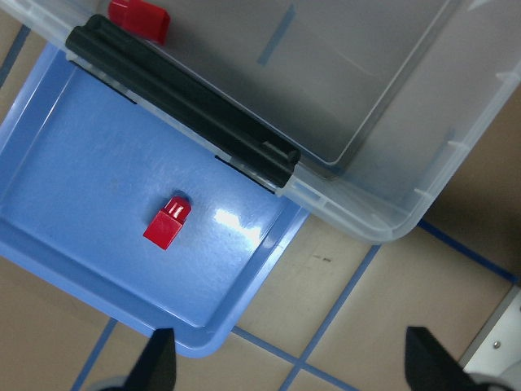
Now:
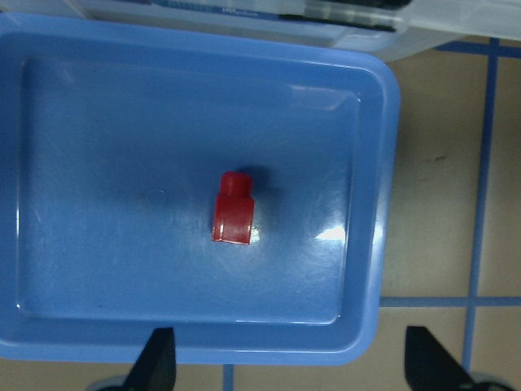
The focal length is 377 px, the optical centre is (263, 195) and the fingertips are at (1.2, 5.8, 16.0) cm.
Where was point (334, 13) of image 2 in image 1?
[245, 170]
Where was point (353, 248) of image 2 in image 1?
[237, 287]
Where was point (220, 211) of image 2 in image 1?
[157, 220]
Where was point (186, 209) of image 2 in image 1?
[139, 205]
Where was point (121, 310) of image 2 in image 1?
[63, 246]
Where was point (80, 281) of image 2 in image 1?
[46, 213]
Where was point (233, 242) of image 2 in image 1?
[155, 244]
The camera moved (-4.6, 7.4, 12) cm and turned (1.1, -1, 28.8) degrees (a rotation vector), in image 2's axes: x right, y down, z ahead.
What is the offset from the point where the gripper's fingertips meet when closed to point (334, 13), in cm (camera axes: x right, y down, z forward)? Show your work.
Match in image 1: (245, 170)
Lens distortion: small
Corrected for the turn = (245, 170) rotated by (-1.1, 1, -28.8) degrees = (243, 187)
Shift in y = 187 - 13 = 174 px
Pixels from centre = 187 - 195 = -8 px
Depth = (focal length × move down - pixels from centre × move ahead) / shift = (377 × 7.4 - (-8) × 12) / 174 = (2789.8 - (-96)) / 174 = 2885.8 / 174 = 16.6 cm
Right of the camera = (x - centre x) × depth / focal length = (334 - 263) × 16.6 / 377 = 3.1 cm
Down from the camera = (y - centre y) × depth / focal length = (13 - 195) × 16.6 / 377 = -8.0 cm
Offset = (right, down, depth) - fingertips = (3.1, -8.0, 16.6) - (1.2, 5.8, 16.0) = (1.9, -13.8, 0.6) cm
Between the fingers? no
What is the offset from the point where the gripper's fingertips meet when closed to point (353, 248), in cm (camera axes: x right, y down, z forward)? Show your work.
Match in image 1: (237, 287)
Lens distortion: small
Corrected for the turn = (237, 287) rotated by (-1.1, 1, -28.8) degrees = (293, 294)
Shift in x = 293 - 353 = -60 px
Pixels from centre = 293 - 263 = 30 px
Depth = (focal length × move right - pixels from centre × move ahead) / shift = (377 × (-4.6) - 30 × 12) / (-60) = (-1734.2 - 360) / (-60) = -2094.2 / (-60) = 34.9 cm
Right of the camera = (x - centre x) × depth / focal length = (353 - 263) × 34.9 / 377 = 8.3 cm
Down from the camera = (y - centre y) × depth / focal length = (248 - 195) × 34.9 / 377 = 4.9 cm
Offset = (right, down, depth) - fingertips = (8.3, 4.9, 34.9) - (1.2, 5.8, 16.0) = (7.1, -0.9, 18.9) cm
Between the fingers? no
